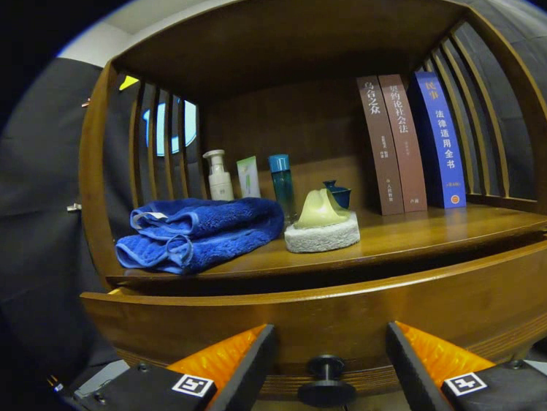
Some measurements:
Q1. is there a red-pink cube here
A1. No.

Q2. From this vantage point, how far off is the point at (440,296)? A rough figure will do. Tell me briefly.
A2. 10 centimetres from the camera.

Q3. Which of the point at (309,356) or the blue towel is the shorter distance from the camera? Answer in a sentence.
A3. It's the point at (309,356).

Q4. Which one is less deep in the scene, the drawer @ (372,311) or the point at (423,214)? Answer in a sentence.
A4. The drawer @ (372,311) is closest.

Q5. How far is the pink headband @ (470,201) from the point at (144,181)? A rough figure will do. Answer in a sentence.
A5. I can't see the pink headband here.

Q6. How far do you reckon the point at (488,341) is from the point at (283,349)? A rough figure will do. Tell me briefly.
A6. 15 centimetres or so.

